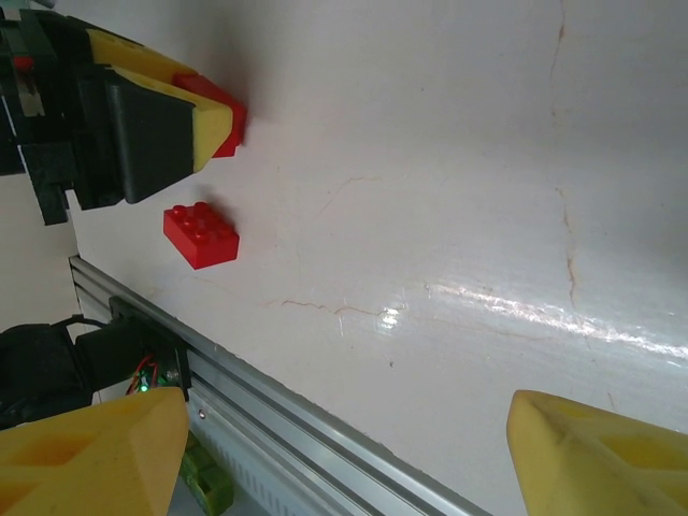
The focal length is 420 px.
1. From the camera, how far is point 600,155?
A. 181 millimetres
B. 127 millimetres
B
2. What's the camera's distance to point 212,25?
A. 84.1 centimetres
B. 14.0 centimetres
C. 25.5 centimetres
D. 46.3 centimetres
C
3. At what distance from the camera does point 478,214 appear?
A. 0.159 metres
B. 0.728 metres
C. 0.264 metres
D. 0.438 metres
A
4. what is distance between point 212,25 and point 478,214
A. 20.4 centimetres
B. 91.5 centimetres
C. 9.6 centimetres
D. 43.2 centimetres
A
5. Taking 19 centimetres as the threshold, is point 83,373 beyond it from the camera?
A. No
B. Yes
B
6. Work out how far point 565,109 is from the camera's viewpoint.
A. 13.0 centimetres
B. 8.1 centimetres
A
